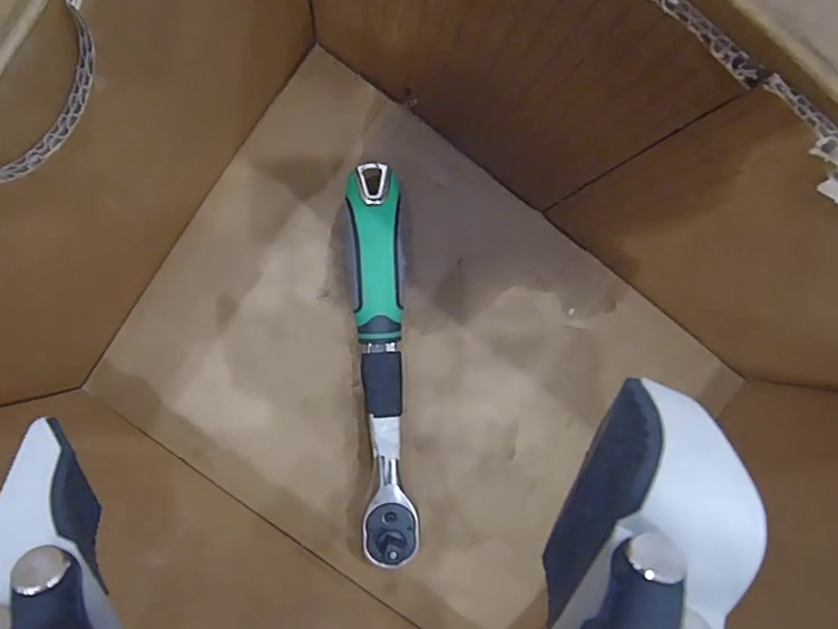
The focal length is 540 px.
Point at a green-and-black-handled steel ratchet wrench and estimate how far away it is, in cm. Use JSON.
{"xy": [372, 191], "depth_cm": 26.2}
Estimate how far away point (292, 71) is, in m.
0.276
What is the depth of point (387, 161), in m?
0.281
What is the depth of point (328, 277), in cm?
28.7
